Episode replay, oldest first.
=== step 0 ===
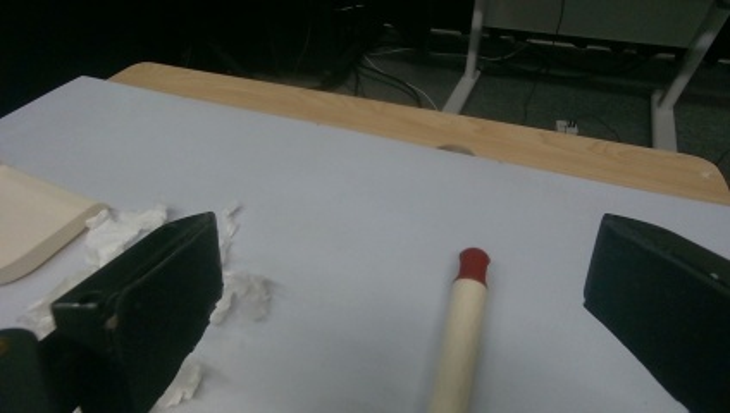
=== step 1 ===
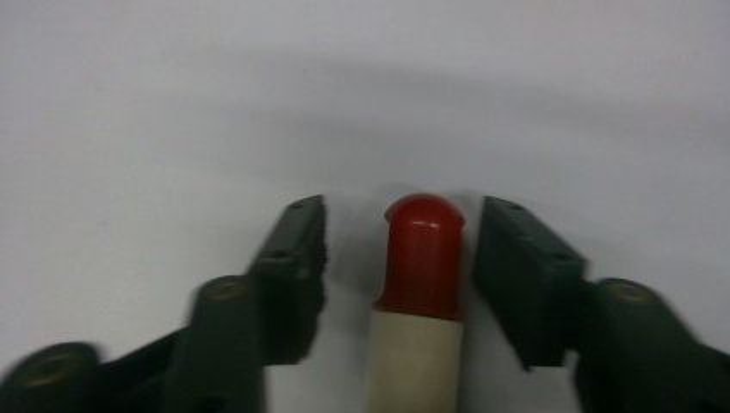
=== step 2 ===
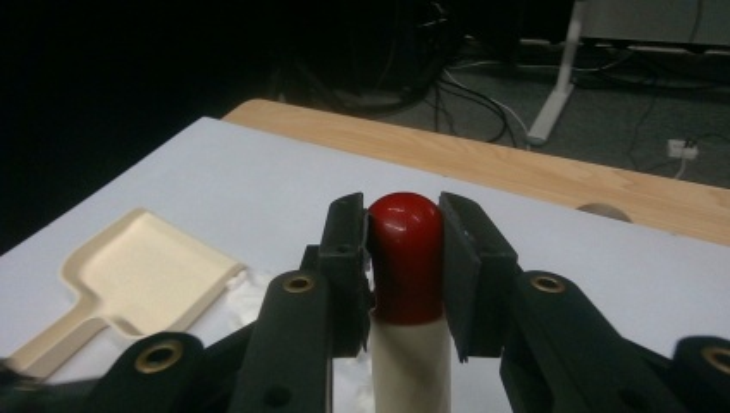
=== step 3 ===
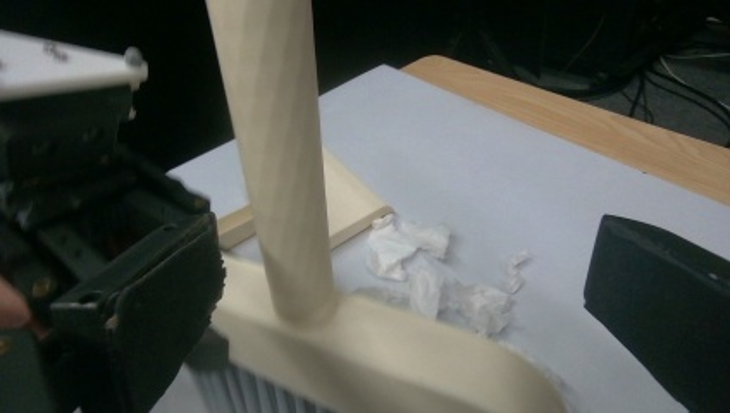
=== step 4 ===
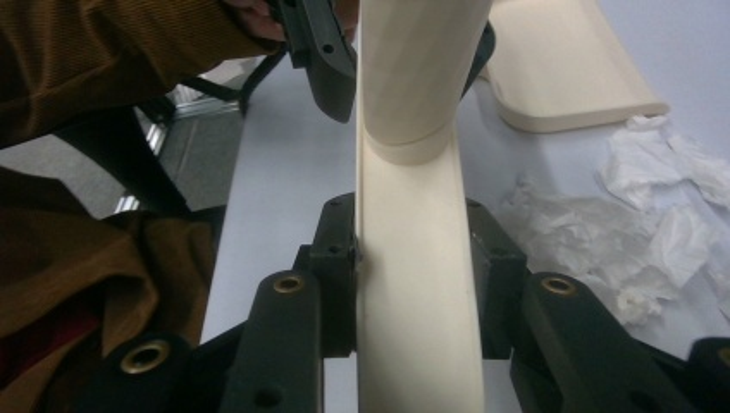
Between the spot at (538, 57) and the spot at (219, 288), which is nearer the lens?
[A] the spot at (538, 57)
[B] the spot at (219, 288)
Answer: B
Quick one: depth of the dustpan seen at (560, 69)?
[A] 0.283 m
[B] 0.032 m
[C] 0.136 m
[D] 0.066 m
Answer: A
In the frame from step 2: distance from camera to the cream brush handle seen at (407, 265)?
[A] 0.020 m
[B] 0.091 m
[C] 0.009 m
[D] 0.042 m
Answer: B
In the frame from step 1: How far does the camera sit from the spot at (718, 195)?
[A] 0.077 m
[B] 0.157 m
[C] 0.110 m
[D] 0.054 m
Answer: C
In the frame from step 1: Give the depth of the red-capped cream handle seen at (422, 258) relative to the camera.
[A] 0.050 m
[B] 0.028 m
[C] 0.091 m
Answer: C
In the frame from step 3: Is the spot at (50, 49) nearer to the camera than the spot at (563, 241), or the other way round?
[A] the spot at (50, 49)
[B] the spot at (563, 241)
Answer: A
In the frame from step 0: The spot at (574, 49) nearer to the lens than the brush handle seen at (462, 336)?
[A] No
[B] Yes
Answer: A
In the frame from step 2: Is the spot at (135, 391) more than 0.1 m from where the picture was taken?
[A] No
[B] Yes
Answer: A
